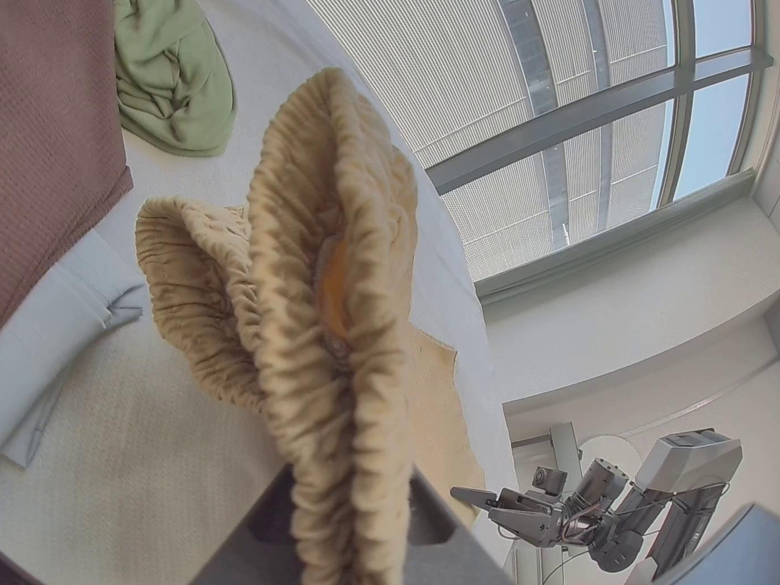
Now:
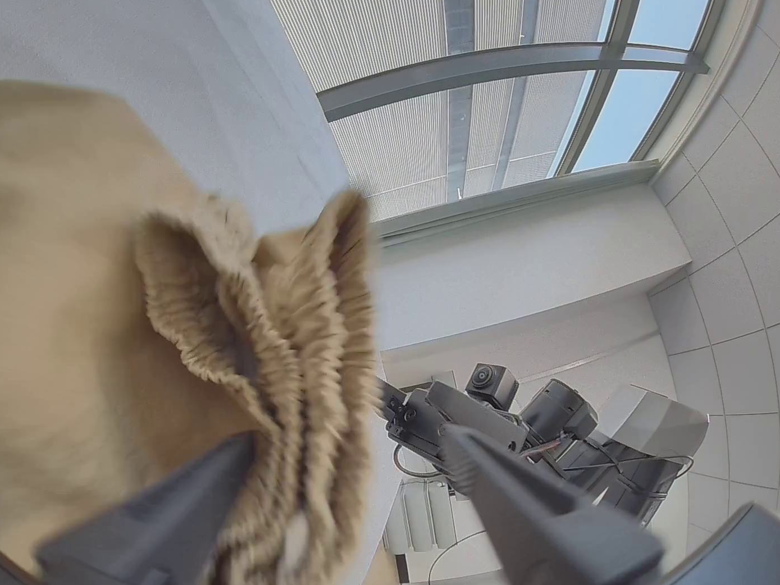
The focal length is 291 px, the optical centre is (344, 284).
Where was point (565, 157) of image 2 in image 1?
[665, 185]
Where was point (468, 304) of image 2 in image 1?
[585, 352]
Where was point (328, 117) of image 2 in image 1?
[439, 192]
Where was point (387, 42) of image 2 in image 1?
[481, 117]
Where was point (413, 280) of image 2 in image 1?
[528, 332]
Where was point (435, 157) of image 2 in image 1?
[539, 211]
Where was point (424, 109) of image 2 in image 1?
[523, 170]
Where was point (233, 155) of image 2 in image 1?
[415, 281]
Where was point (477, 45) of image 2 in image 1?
[560, 101]
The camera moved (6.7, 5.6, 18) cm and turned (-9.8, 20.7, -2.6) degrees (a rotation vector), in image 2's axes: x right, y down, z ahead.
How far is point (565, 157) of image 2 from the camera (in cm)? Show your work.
Match in image 1: (665, 185)
Lens distortion: too large to triangulate
Depth by eye: about 175.0 cm
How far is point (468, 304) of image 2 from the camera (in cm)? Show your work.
Match in image 1: (585, 352)
Lens distortion: too large to triangulate
Depth by eye: about 185.3 cm
